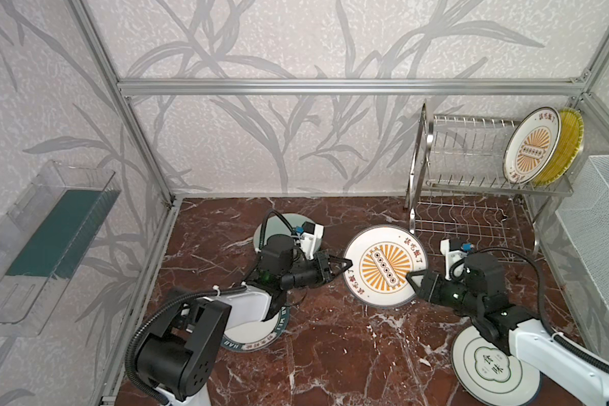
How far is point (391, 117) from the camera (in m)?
1.069
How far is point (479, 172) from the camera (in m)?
1.226
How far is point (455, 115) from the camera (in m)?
1.059
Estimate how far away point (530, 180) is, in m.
0.822
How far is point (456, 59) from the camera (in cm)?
94.3
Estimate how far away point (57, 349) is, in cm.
78.7
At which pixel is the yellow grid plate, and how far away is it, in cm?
(572, 129), 80.7 cm
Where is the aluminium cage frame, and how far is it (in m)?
(125, 87), 0.961 m
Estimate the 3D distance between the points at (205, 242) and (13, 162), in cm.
51.1
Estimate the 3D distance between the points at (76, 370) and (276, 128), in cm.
77.8
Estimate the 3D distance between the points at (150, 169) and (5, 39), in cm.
50.3
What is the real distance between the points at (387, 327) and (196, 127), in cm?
76.7
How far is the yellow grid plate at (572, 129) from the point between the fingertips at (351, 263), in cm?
56.3
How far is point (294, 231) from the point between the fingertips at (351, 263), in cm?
15.4
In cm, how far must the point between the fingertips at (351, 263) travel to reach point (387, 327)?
20.1
